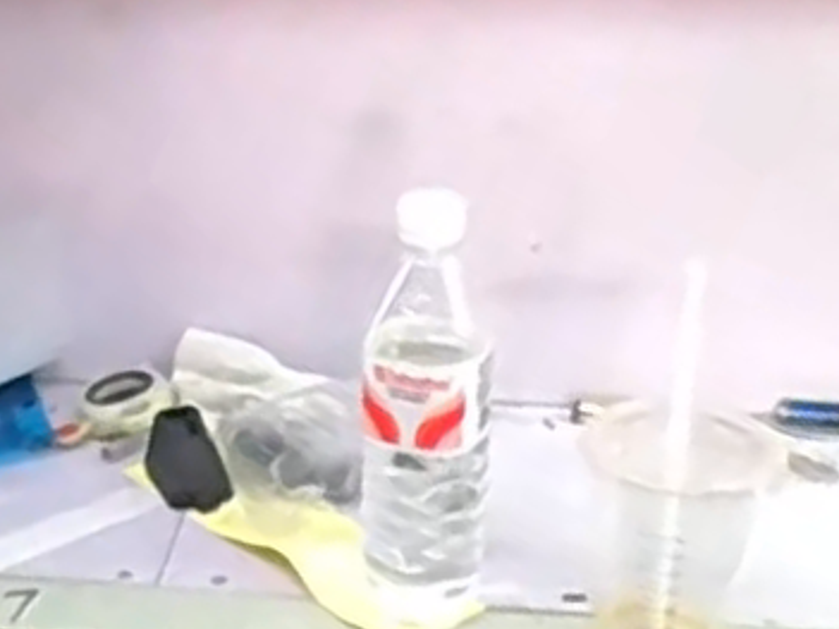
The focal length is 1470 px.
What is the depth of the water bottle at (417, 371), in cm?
75.3
